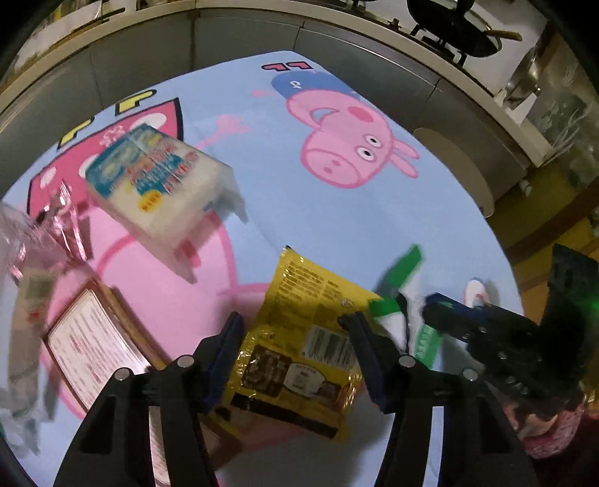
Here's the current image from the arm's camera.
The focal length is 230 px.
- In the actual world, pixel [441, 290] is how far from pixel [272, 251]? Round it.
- I'd say 15 cm.
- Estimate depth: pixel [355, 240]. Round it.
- 17 cm.
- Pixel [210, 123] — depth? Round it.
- About 18 cm from the camera.
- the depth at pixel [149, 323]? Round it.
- 11 cm, roughly.
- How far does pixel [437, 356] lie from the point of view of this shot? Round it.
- The depth is 15 cm.
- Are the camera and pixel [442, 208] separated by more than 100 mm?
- Yes
